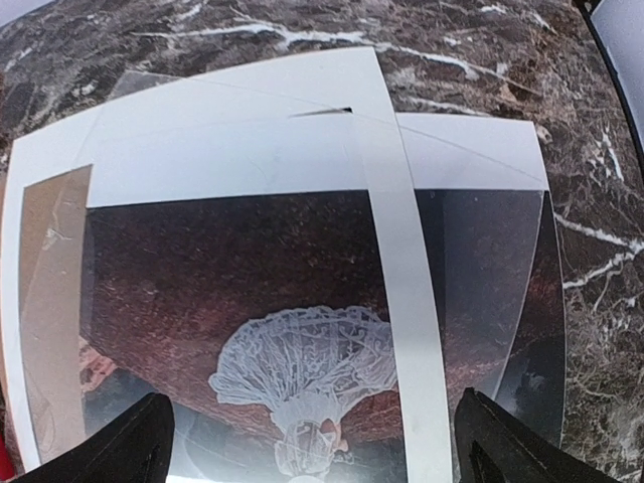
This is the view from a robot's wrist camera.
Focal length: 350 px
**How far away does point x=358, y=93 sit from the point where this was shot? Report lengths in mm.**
201 mm

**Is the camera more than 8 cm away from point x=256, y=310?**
yep

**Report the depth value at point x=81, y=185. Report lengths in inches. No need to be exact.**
8 in

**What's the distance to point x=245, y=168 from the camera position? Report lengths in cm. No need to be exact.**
19 cm

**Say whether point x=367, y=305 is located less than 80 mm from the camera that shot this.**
nope

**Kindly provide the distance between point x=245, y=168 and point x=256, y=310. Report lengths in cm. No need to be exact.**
8 cm

